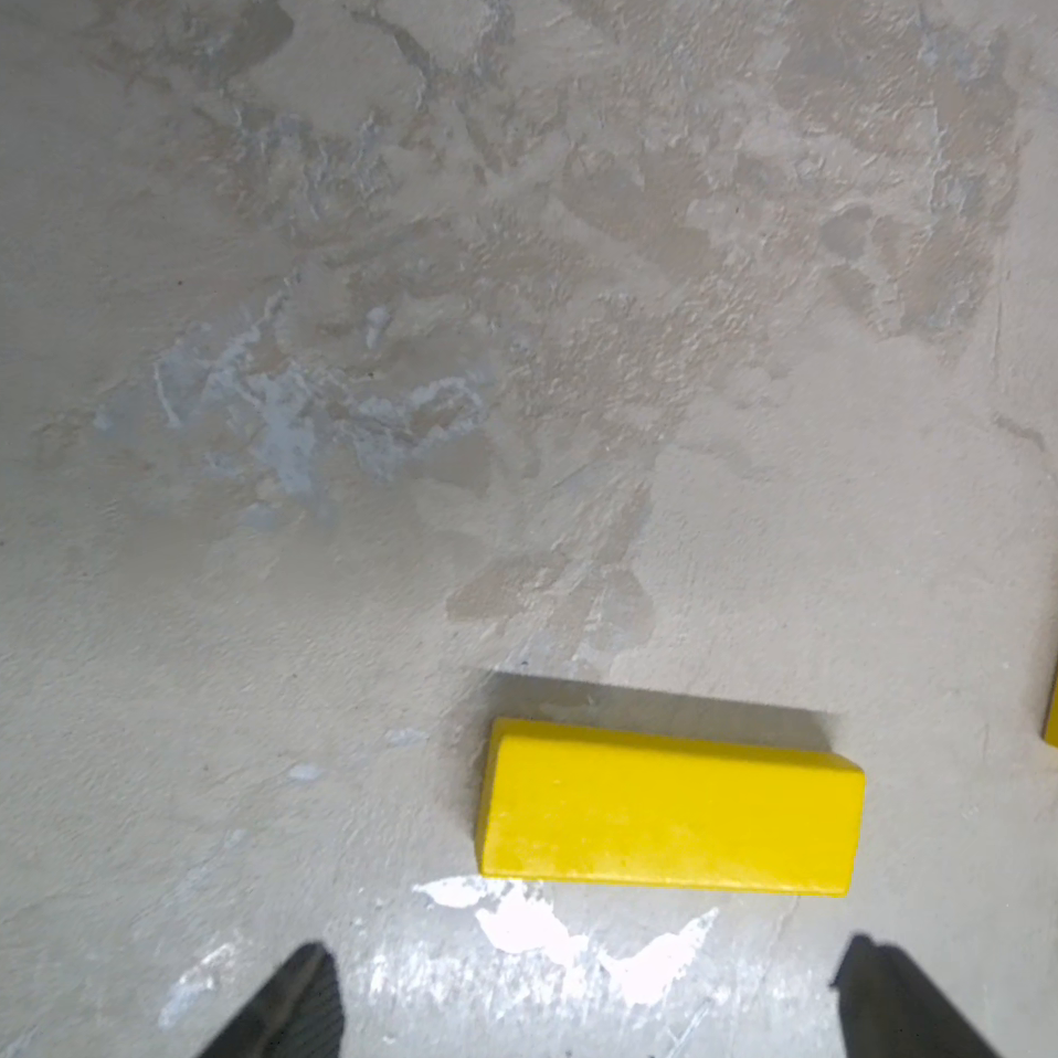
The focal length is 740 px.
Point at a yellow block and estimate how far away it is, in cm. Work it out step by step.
Pixel: (631, 810)
Endpoints: (483, 796), (859, 837)
Apparent span = sqrt((859 - 483)^2 + (837 - 796)^2) = 378 px
Physical span ≈ 9.1 cm
Distance from the camera = focal length * physical span / apparent span = 740 * 9.1 / 378 = 17.8 cm
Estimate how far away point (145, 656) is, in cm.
15.6
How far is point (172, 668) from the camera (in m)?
0.158
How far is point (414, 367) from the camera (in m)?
0.166
